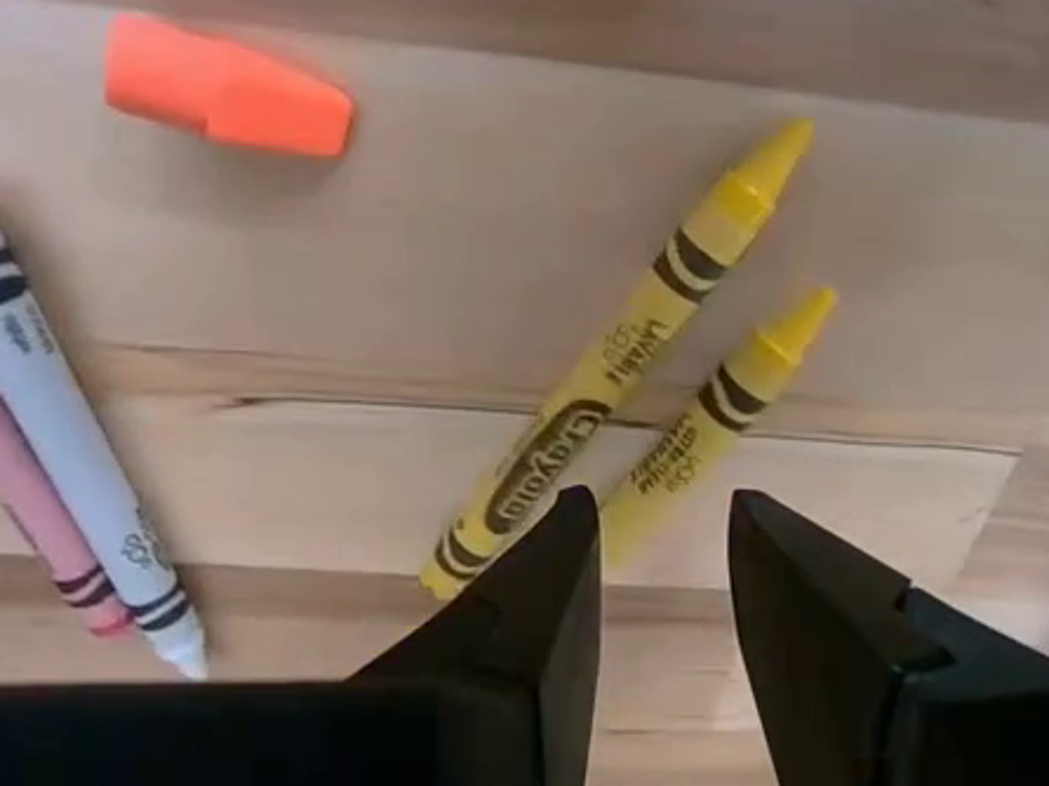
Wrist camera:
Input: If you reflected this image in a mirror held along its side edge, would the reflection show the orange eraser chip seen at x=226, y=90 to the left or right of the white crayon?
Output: left
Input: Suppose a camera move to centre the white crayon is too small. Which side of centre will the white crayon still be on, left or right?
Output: left
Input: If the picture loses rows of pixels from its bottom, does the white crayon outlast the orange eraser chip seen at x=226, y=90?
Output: no
